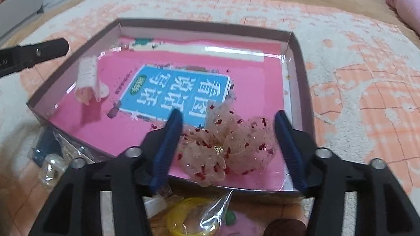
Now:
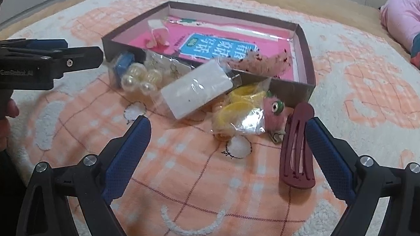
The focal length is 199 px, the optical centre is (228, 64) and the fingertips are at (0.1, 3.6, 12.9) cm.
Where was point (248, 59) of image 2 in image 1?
[207, 129]
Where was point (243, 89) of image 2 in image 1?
[187, 209]
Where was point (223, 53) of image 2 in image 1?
[176, 104]
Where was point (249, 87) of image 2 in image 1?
[197, 205]
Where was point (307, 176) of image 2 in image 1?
out of view
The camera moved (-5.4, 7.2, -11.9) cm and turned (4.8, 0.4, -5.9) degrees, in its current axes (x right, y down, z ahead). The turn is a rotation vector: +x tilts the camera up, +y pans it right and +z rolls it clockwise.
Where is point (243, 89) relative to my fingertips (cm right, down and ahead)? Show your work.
In image 1: (187, 209)
Lens distortion: too large to triangulate
Depth by eye: about 20.9 cm
Right of the camera = (x - centre x) * depth / focal length = (243 - 228) * 20.9 / 199 = 1.6 cm
Down from the camera = (y - centre y) * depth / focal length = (89 - 64) * 20.9 / 199 = 2.6 cm
From the fingertips = (right, down, depth) - fingertips = (1.6, 2.6, 20.9) - (0.1, 3.6, 12.9) = (1.5, -1.0, 8.0) cm
Is that point where the fingertips would close? no
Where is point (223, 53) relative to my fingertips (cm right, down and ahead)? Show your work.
In image 1: (176, 104)
Lens distortion: small
With the camera's turn undone = (176, 104) rotated by (-4.8, -0.4, 5.9) degrees = (169, 116)
Parallax in y = 116 - 53 = 63 px
Pixels from centre = 116 - 64 = 52 px
Depth = (focal length * move down - pixels from centre * move ahead) / parallax = (199 * 7.2 - 52 * (-11.9)) / 63 = (1432.8 - (-618.8)) / 63 = 2051.6 / 63 = 32.6 cm
Right of the camera = (x - centre x) * depth / focal length = (223 - 228) * 32.6 / 199 = -0.8 cm
Down from the camera = (y - centre y) * depth / focal length = (53 - 64) * 32.6 / 199 = -1.8 cm
From the fingertips = (right, down, depth) - fingertips = (-0.8, -1.8, 32.6) - (0.1, 3.6, 12.9) = (-0.9, -5.4, 19.7) cm
Is that point where the fingertips would close? no
